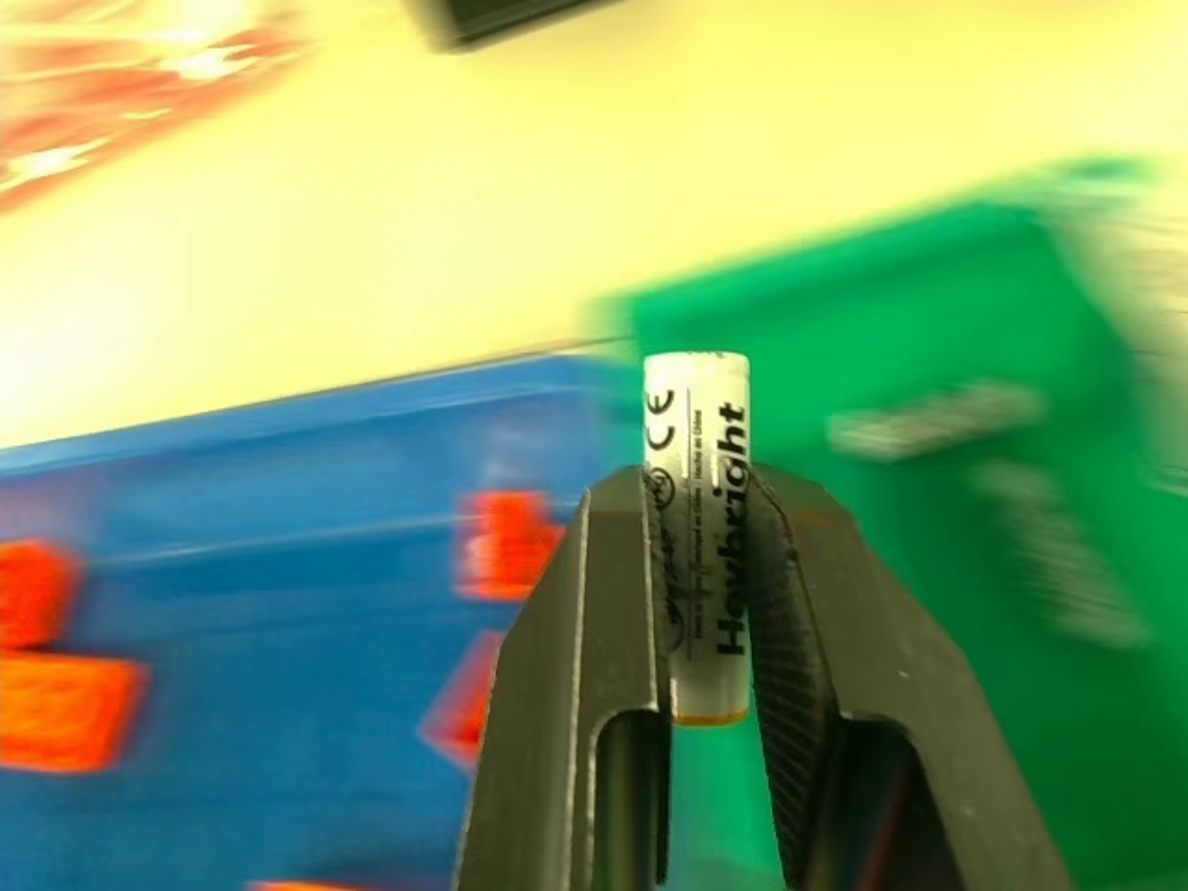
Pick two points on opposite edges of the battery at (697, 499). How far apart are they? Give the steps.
True size ≈ 4.6 cm
Edges: (697, 353), (697, 724)
Size in pixels = 724 − 353 = 371 px
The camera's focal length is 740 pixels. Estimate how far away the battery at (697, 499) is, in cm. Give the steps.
Depth = focal length × true size ÷ size in pixels = 740 × 4.6 ÷ 371 = 9.2 cm
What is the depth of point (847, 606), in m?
0.064
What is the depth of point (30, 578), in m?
0.244
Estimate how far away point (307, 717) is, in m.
0.207
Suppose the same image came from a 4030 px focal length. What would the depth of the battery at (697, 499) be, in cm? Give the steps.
Depth = focal length × true size ÷ size in pixels = 4030 × 4.6 ÷ 371 = 50.0 cm
